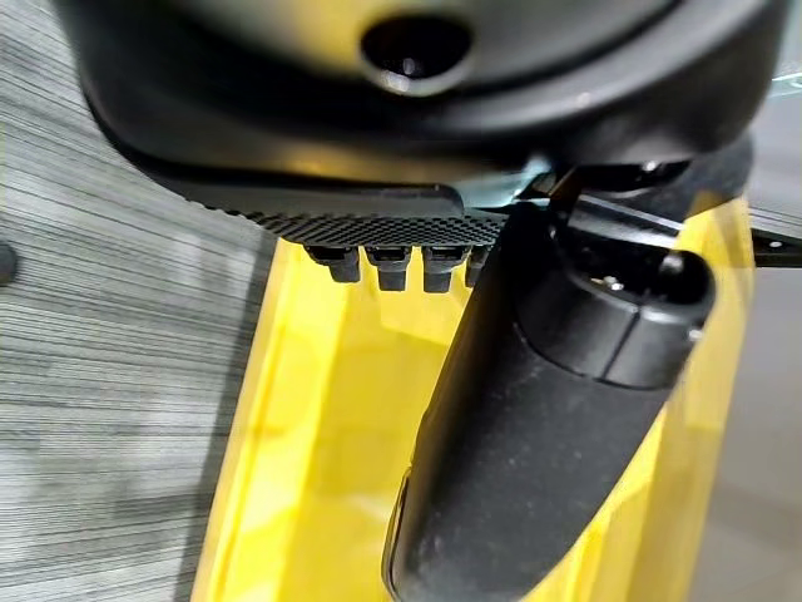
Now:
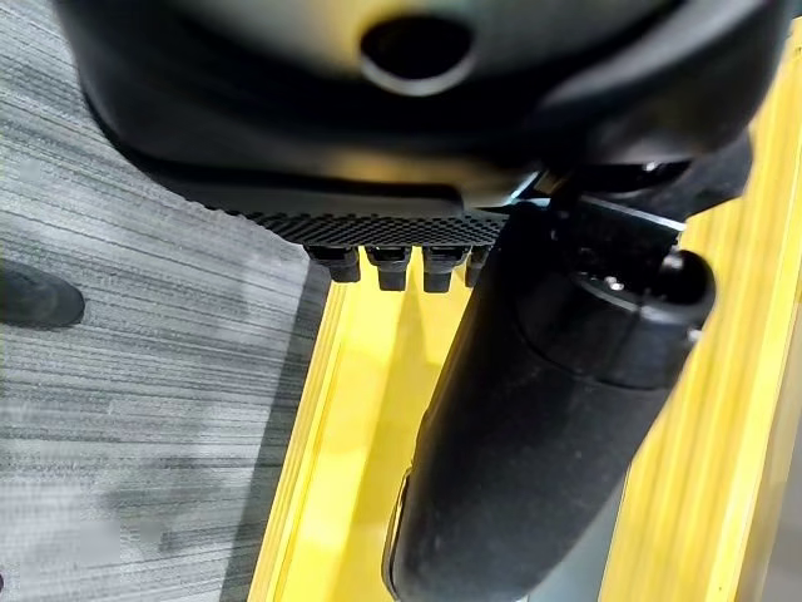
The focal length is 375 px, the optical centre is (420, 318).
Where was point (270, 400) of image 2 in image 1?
[225, 369]
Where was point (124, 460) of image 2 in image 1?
[71, 426]
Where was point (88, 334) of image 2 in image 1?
[24, 293]
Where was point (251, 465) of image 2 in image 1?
[207, 434]
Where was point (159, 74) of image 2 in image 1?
on the gripper
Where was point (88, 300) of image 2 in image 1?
[22, 258]
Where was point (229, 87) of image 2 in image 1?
on the gripper
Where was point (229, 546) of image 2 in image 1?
[188, 514]
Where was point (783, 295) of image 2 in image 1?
hidden
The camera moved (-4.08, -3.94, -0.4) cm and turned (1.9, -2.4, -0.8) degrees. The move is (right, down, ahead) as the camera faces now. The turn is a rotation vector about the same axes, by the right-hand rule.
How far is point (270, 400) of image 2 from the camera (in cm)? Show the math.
Same point in image 1: (225, 369)
Lens distortion: small
With the camera's turn undone = (225, 369) rotated by (-1.9, 2.4, 0.8) degrees = (243, 378)
Disparity in x = 243 - 270 = -27 px
Pixels from centre = 243 - 420 = -177 px
Depth = (focal length · move right - pixels from centre · move ahead) / disparity = (375 · (-4.08) - (-177) · (-0.4)) / (-27) = (-1530 - 70.8) / (-27) = -1600.8 / (-27) = 59.3 cm
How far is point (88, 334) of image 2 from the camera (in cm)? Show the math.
Same point in image 1: (24, 293)
Lens distortion: too large to triangulate
Depth by eye ≈ 46.3 cm
